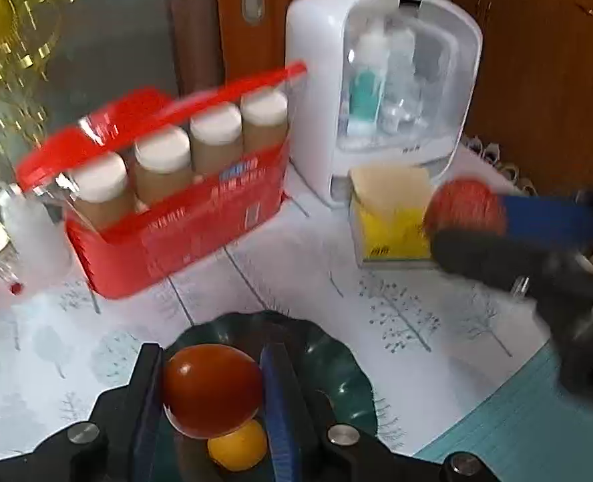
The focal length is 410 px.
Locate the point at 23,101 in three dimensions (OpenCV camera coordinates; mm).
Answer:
(-346, -190, 428)

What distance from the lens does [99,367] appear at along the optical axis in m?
0.406

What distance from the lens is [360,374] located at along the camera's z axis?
408 mm

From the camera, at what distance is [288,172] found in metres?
0.651

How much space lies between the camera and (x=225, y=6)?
0.503m

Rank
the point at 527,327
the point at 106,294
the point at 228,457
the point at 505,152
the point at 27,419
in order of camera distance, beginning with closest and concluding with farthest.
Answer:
the point at 228,457
the point at 27,419
the point at 106,294
the point at 527,327
the point at 505,152

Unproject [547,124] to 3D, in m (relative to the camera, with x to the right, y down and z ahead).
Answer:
(1.261, -0.559, 1.688)

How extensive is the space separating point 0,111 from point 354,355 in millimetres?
544

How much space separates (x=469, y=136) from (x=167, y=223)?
2034 mm

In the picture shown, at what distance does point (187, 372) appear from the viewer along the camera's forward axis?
0.101 metres

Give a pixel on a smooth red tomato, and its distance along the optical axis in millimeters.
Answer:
(212, 389), 101 millimeters

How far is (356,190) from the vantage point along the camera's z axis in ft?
1.666

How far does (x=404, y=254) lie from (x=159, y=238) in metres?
0.299

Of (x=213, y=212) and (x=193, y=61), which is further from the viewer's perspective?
(x=193, y=61)

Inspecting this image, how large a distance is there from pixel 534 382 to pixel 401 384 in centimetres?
19.0

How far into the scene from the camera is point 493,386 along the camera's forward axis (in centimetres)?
43.1

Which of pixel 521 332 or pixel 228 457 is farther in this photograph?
pixel 521 332

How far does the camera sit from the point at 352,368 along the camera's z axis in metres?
0.413
